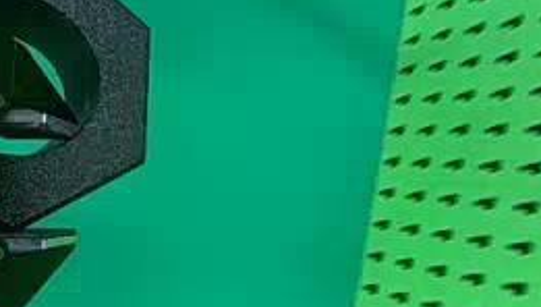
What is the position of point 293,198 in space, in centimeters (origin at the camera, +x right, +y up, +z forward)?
(3.4, -6.9, 68.7)

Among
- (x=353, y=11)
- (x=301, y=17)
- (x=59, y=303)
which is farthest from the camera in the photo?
(x=353, y=11)

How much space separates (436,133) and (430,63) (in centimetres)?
11.5

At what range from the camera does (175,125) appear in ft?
2.061

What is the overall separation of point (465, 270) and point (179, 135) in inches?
16.91

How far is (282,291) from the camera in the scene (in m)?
0.673

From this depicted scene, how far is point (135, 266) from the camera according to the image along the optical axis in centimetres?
61.3

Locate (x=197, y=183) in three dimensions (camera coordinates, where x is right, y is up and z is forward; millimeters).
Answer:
(-106, -44, 646)

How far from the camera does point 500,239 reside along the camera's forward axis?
0.571 m

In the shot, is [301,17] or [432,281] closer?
[432,281]

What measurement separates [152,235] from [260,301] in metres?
0.189

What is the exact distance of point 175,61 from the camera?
24.24 inches

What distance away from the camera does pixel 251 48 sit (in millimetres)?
654

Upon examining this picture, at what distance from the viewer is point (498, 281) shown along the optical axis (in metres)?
0.560

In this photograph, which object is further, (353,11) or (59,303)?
(353,11)

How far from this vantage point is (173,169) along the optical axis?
0.633 m

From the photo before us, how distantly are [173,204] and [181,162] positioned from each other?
60mm

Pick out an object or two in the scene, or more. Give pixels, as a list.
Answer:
- nut (121, 84)
